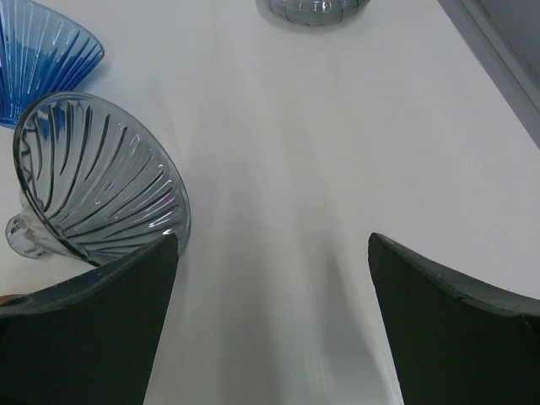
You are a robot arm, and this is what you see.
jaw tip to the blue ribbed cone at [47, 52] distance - 26 centimetres
